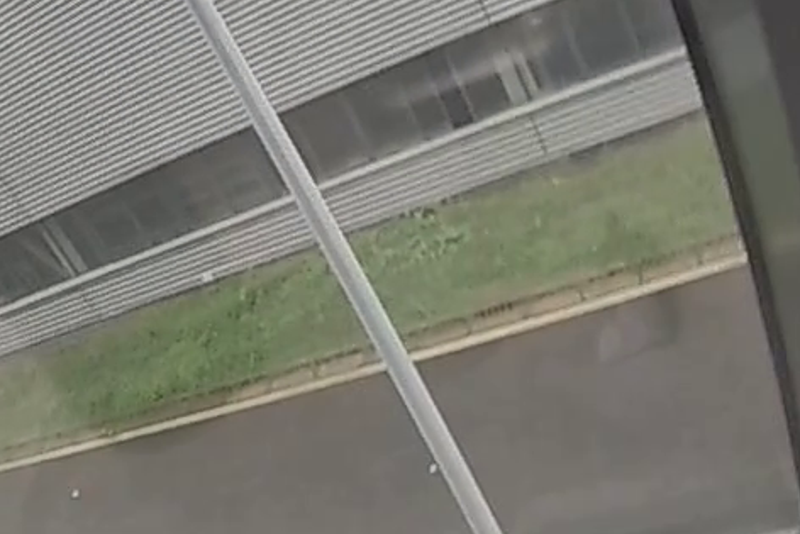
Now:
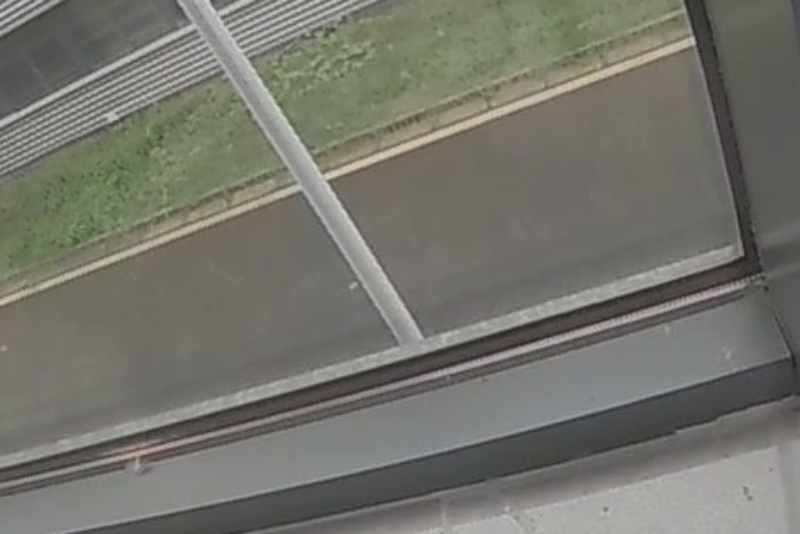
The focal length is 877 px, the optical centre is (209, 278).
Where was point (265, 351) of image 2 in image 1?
out of view
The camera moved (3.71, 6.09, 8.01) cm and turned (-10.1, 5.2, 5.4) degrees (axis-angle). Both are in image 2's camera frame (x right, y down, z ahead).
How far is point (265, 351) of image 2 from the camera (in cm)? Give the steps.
Match in image 1: out of view, so can't triangulate
Estimated depth ≈ 65.2 cm
